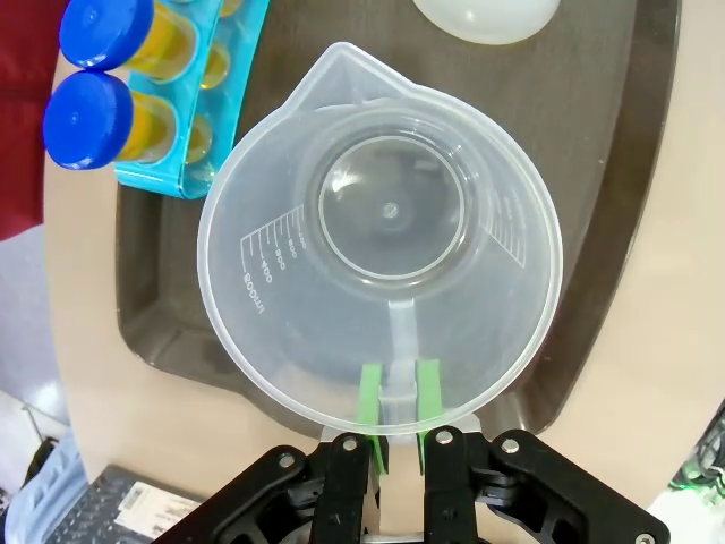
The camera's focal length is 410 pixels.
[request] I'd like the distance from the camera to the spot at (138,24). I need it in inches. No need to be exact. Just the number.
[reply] 4
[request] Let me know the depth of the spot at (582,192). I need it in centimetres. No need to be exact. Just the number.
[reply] 21
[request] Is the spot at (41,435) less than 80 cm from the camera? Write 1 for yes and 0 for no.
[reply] 0
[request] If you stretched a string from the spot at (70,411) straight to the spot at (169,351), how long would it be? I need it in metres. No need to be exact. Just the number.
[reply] 0.18
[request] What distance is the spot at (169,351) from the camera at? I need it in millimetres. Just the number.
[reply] 244
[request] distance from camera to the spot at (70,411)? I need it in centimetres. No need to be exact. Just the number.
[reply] 30
